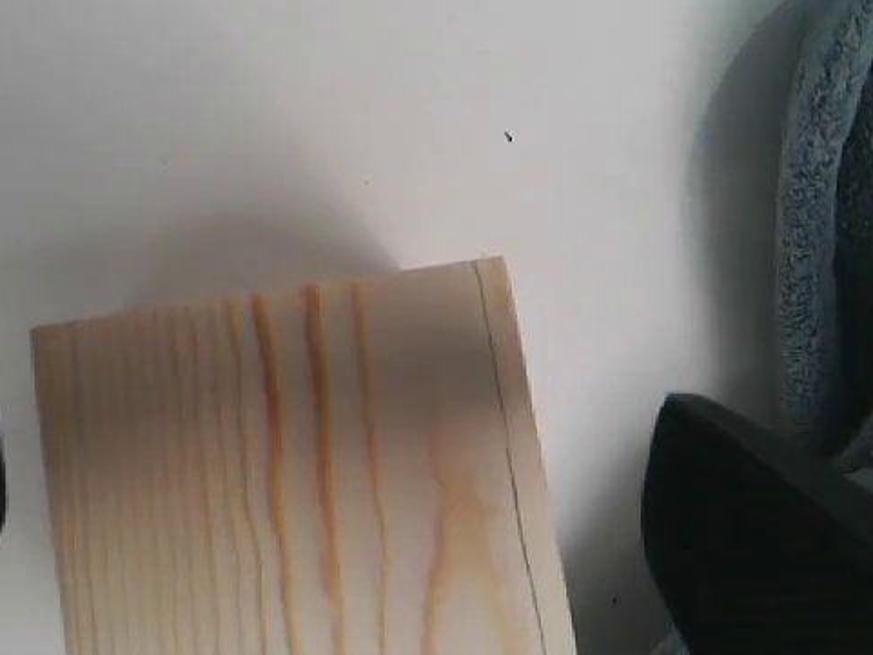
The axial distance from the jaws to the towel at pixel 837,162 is 105 millimeters.
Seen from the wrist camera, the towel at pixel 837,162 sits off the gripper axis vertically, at 19 millimeters up.
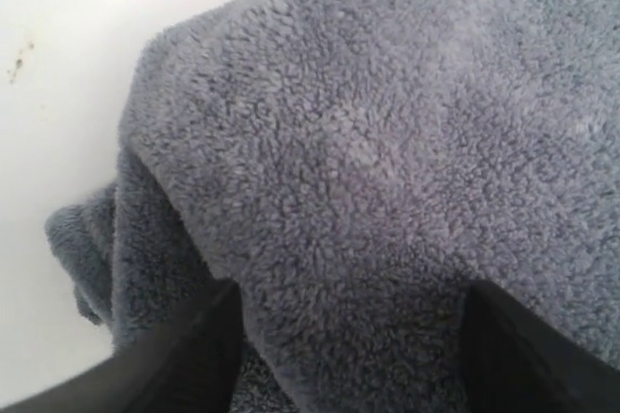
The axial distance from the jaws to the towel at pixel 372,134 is 30 millimeters.
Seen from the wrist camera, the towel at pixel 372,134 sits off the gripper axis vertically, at 41 millimeters up.
